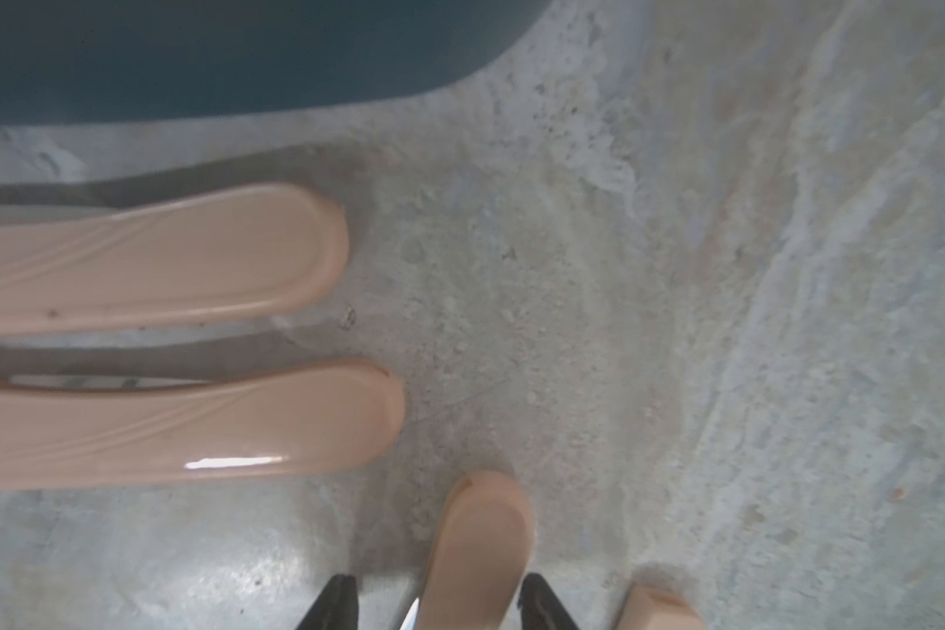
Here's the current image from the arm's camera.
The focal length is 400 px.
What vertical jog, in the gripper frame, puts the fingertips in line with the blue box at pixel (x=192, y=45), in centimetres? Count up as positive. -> 10.4
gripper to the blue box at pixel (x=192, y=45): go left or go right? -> left
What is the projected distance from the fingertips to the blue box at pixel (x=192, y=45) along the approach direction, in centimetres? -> 2.7
